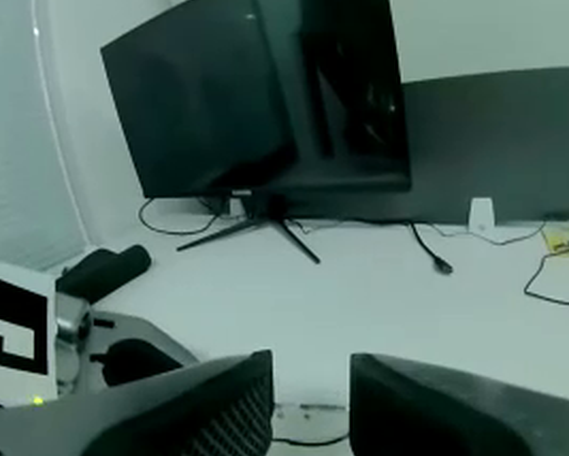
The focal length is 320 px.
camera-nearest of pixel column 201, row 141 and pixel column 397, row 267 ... Pixel column 397, row 267
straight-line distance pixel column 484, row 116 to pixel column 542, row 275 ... 9.9 inches
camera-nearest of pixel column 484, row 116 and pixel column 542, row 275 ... Pixel column 542, row 275
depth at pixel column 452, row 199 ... 20.2 inches
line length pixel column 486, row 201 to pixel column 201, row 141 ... 21.2 inches
